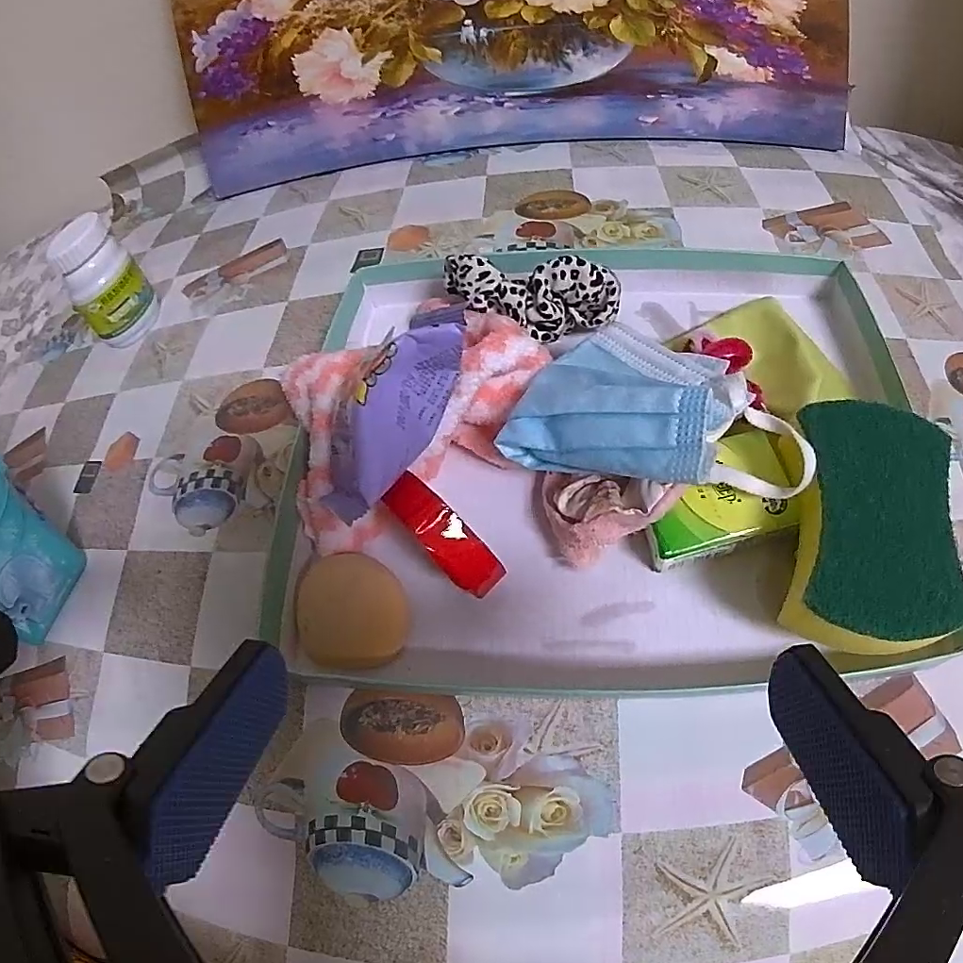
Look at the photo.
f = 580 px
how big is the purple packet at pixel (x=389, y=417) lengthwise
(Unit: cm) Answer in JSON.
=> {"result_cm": 9}
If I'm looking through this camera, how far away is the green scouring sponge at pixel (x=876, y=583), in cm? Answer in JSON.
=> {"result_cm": 17}
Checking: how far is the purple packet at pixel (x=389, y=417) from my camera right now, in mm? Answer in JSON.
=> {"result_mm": 201}
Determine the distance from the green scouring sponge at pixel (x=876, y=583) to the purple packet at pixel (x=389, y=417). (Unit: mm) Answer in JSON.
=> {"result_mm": 182}
